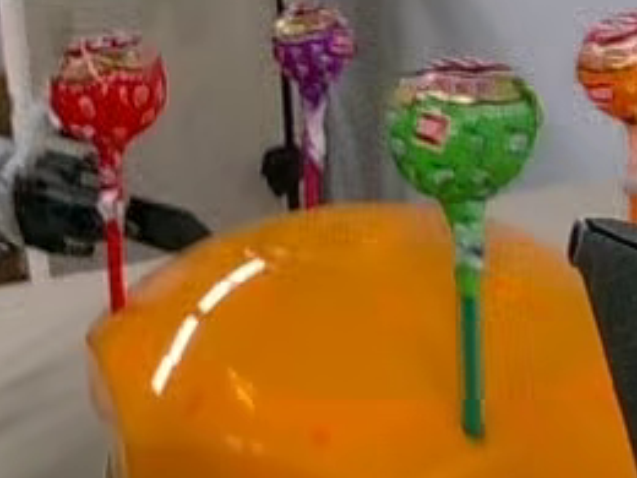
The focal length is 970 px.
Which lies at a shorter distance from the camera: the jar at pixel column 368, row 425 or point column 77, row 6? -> the jar at pixel column 368, row 425
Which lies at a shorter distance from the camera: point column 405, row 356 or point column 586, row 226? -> point column 586, row 226
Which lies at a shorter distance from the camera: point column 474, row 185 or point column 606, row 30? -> point column 474, row 185
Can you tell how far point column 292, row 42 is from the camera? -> 31.0cm
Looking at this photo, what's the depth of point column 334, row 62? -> 31.1cm
